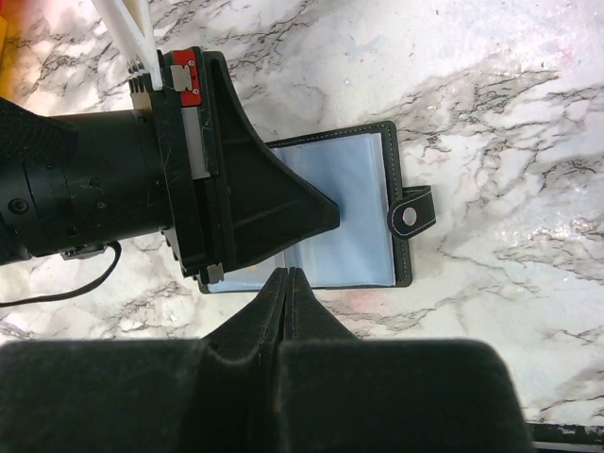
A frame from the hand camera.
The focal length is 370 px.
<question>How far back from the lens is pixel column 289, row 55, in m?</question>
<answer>Its depth is about 0.230 metres.</answer>
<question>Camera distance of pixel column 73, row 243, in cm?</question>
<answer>Roughly 14.9 centimetres.</answer>
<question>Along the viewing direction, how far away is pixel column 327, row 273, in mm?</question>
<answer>Maybe 246 millimetres.</answer>
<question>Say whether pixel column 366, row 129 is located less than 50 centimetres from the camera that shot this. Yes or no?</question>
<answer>Yes.</answer>
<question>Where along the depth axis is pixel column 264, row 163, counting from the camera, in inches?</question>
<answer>Its depth is about 7.4 inches.</answer>
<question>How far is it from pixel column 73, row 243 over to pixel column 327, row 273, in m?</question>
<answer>Estimated: 0.148 metres.</answer>
